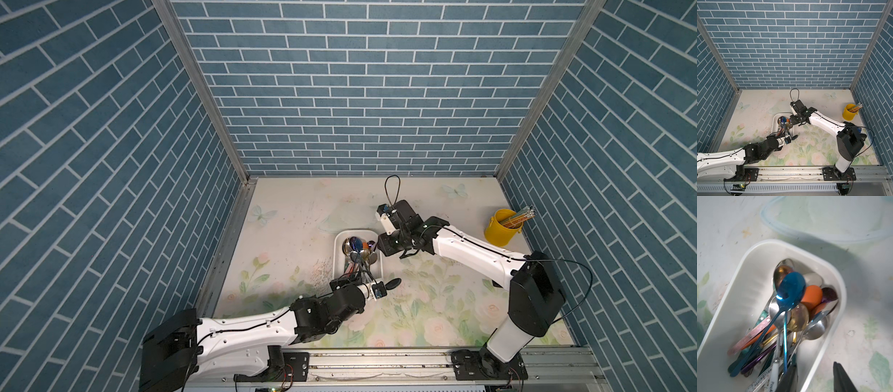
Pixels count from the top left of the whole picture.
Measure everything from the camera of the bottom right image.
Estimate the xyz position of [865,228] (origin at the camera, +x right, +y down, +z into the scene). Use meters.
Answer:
(0.127, -0.109, 0.205)

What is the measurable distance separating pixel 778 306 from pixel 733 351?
0.122m

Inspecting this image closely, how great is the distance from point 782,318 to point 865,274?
155 mm

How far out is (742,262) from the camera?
7.55 inches

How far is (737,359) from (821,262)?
220mm

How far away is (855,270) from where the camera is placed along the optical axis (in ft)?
0.659

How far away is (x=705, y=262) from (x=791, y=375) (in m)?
0.338

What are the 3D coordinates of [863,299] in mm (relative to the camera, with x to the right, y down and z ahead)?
(117, 9, 190)

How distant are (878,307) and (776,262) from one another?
190 mm

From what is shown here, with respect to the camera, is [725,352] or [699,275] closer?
[725,352]

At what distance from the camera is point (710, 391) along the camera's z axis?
20.2 cm

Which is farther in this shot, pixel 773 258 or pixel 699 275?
pixel 699 275

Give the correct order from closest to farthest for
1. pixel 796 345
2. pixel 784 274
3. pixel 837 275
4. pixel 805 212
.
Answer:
pixel 837 275 → pixel 784 274 → pixel 796 345 → pixel 805 212

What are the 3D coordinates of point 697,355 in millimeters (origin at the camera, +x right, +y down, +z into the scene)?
(-144, 86, 200)

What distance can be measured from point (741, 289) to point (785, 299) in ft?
0.274

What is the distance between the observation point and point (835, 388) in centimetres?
7.8

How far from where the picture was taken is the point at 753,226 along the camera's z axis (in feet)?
0.947

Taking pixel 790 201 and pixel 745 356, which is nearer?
pixel 745 356

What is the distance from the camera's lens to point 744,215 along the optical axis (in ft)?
0.988

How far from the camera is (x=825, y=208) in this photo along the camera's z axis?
0.236 m

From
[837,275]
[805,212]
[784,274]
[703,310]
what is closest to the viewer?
[837,275]

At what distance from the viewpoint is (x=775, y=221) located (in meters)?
0.271

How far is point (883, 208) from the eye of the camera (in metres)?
0.199
